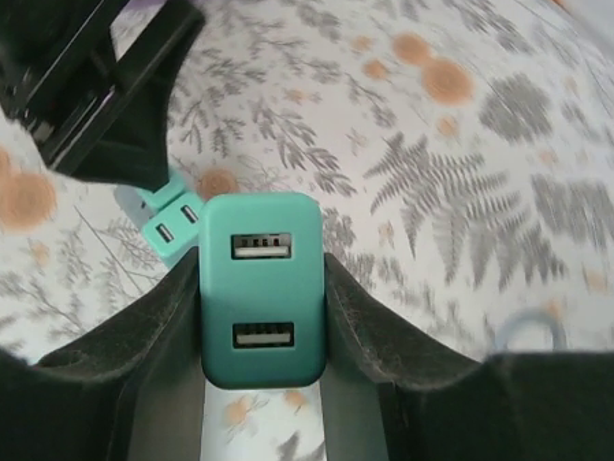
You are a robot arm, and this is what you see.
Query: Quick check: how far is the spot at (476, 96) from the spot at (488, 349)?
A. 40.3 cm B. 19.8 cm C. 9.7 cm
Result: B. 19.8 cm
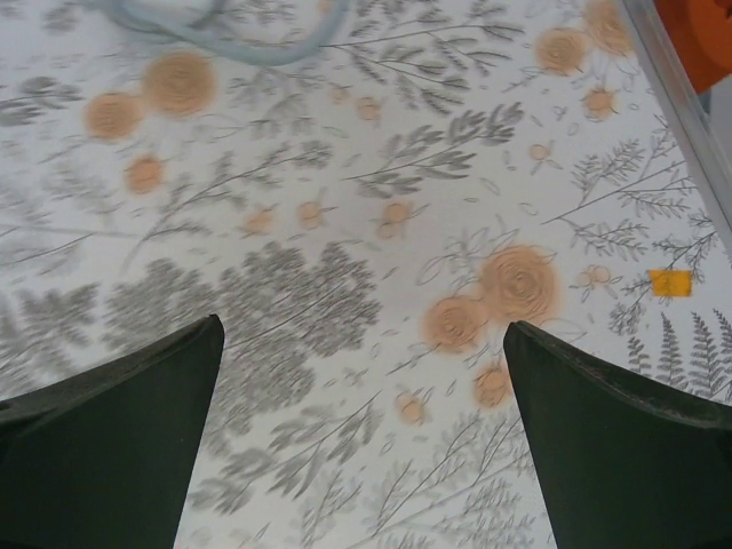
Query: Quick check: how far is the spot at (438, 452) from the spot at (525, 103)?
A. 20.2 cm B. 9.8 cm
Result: A. 20.2 cm
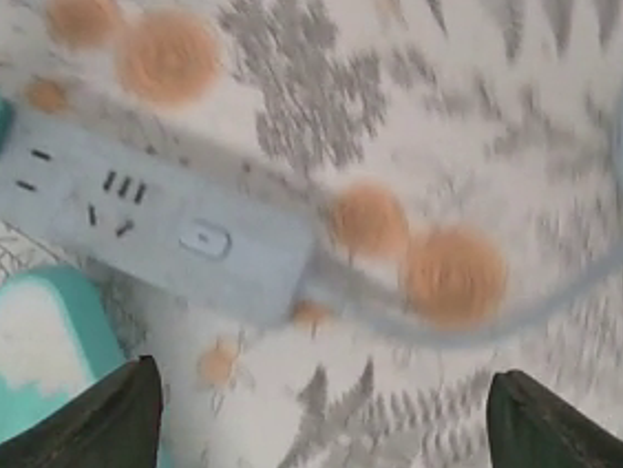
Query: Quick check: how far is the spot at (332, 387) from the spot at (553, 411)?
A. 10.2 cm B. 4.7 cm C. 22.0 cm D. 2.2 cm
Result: C. 22.0 cm
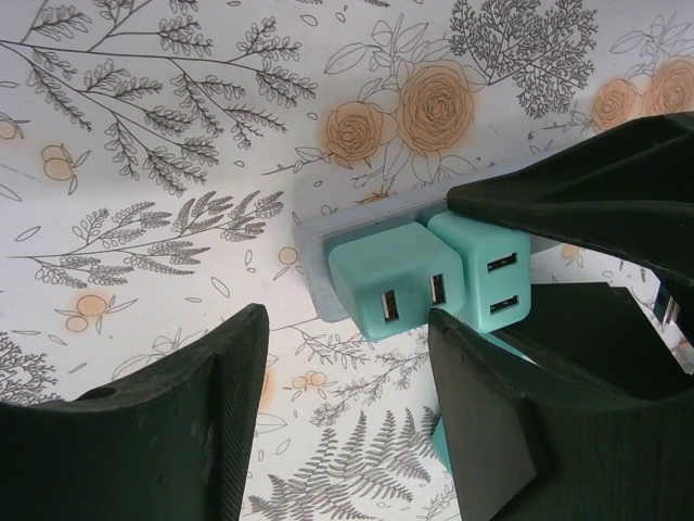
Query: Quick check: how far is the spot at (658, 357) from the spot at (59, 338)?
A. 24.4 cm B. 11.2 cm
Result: A. 24.4 cm
